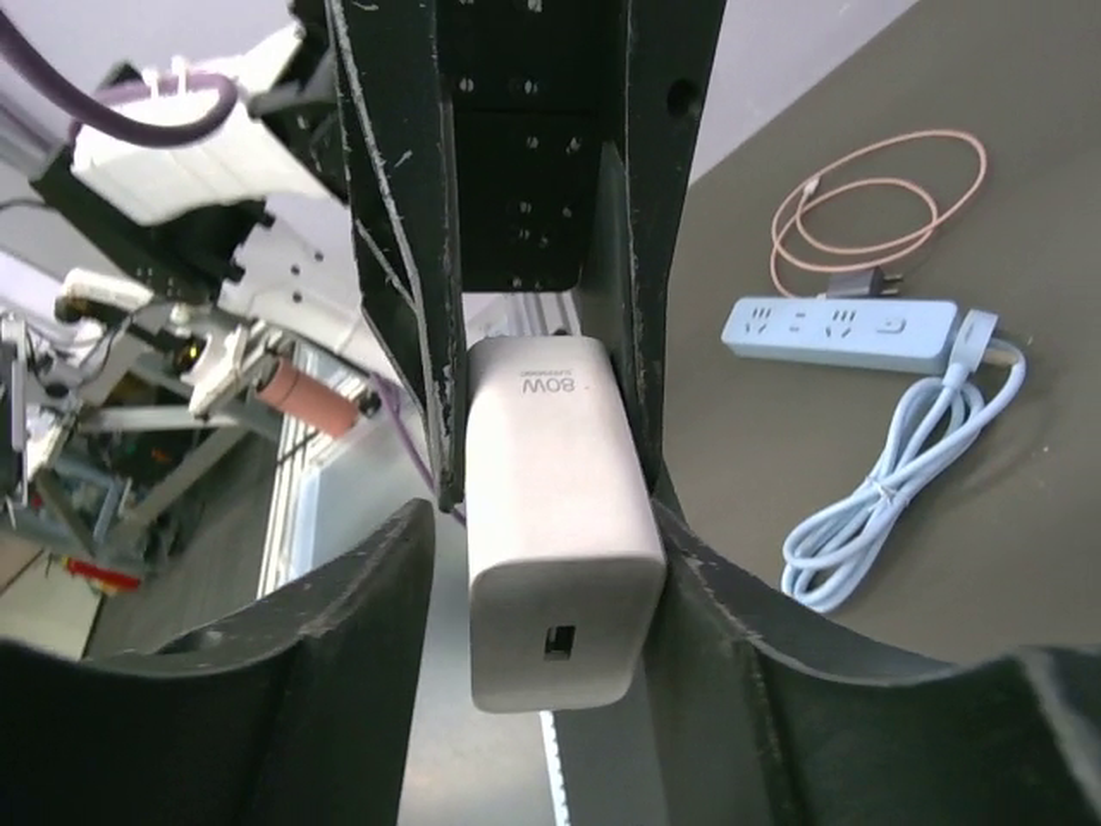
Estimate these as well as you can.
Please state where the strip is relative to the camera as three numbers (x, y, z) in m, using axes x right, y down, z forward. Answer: (0.208, -0.062, 0.484)
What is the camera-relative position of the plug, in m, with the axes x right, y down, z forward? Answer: (0.001, 0.020, 0.102)
